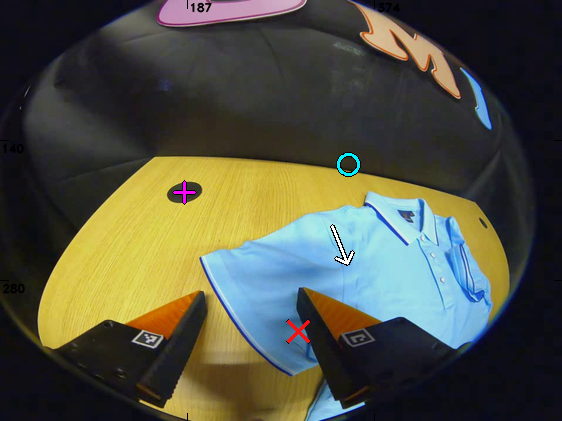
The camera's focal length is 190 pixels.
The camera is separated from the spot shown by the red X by 12 centimeters.
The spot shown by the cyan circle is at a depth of 37 centimeters.
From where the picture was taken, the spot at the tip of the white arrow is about 19 centimeters away.
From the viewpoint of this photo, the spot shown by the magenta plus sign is 25 centimeters away.
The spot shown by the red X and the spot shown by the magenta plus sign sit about 25 centimeters from each other.
